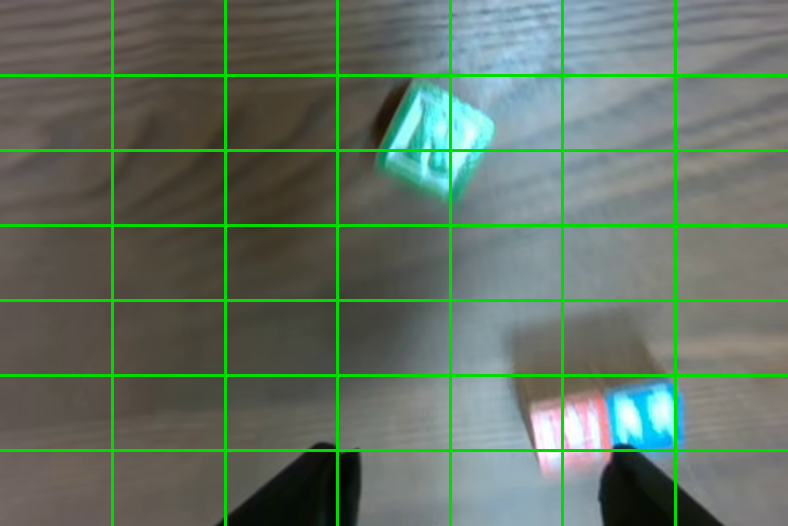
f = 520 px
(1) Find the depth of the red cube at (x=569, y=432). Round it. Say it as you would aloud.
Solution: Twenty centimetres
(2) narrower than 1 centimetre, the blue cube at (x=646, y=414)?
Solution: No
